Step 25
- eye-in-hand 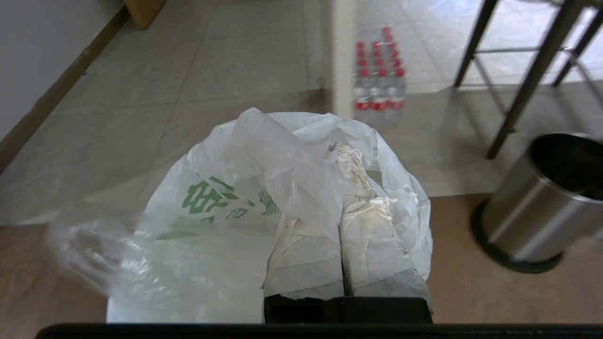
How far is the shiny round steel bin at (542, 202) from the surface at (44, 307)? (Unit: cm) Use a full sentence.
The distance of the shiny round steel bin at (542, 202) from the surface at (44, 307) is about 126.1 centimeters.
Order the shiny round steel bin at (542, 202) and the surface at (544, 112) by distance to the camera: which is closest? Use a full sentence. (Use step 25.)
Of the shiny round steel bin at (542, 202) and the surface at (544, 112), the camera is closer to the shiny round steel bin at (542, 202).
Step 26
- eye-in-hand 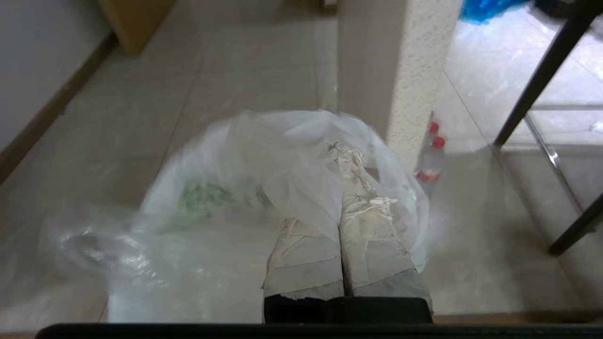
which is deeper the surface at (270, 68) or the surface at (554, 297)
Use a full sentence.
Ranking the surface at (270, 68) and the surface at (554, 297) by depth, the farther comes out as the surface at (270, 68).
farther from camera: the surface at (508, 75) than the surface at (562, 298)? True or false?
True.
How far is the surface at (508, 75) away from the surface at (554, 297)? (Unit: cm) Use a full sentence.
The direct distance between the surface at (508, 75) and the surface at (554, 297) works out to 102.5 centimeters.
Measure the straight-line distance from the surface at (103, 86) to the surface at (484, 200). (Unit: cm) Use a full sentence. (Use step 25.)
The distance of the surface at (103, 86) from the surface at (484, 200) is about 175.6 centimeters.
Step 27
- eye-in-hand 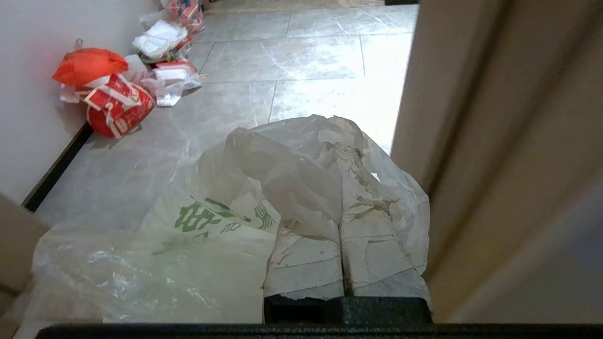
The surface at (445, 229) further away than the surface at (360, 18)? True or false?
False.
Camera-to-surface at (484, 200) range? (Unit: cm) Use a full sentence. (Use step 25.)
Relative to the camera, the surface at (484, 200) sits at a depth of 90.6 centimeters.
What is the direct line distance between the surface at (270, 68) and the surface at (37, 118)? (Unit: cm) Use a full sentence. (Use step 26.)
From the surface at (270, 68) to the surface at (37, 118) it is 105.5 centimeters.
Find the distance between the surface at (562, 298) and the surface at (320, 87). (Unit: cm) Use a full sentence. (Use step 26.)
A string stretched from the surface at (562, 298) to the surface at (320, 87) would measure 111.6 centimeters.
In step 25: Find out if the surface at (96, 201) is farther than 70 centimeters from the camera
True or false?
True.
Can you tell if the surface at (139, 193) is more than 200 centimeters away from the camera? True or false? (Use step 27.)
False.
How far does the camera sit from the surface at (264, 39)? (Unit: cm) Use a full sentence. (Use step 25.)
The camera is separated from the surface at (264, 39) by 174.4 centimeters.
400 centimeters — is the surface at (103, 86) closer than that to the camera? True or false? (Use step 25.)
True.
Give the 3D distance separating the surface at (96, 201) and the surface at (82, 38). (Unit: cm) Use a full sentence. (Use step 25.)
The surface at (96, 201) and the surface at (82, 38) are 116.4 centimeters apart.
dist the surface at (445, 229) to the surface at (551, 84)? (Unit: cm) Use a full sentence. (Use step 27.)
distance from the surface at (445, 229) to the surface at (551, 84) is roughly 20.2 centimeters
